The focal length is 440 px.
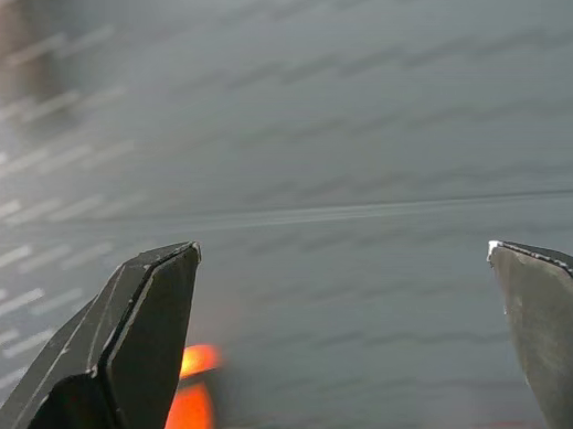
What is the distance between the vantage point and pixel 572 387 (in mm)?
71

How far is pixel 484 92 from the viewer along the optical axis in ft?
0.71

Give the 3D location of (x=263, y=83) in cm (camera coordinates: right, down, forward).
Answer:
(-1.2, -7.0, 23.2)

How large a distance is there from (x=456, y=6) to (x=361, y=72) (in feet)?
0.18

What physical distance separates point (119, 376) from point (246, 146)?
18.7 cm

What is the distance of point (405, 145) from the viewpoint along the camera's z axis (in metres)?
0.23

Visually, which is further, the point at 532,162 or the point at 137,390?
the point at 532,162

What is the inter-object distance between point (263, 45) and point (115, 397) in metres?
0.20

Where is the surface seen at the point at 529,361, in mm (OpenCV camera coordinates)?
(50, 30, 86)

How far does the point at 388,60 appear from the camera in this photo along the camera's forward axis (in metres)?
0.22

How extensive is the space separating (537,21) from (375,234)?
13.4 cm

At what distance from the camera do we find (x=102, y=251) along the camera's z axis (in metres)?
0.28

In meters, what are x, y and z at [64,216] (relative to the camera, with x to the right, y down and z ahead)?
(-0.137, 0.001, 0.275)

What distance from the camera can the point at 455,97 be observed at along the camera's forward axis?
22.0 cm

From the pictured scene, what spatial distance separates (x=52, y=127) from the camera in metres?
0.26

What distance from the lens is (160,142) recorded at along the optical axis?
0.804 feet

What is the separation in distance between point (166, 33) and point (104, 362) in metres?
0.21

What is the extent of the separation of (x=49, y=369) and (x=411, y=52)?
21.2 centimetres

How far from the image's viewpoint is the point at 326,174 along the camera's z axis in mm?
240

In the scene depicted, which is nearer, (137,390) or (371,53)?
(137,390)

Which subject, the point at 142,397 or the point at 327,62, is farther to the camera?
the point at 327,62
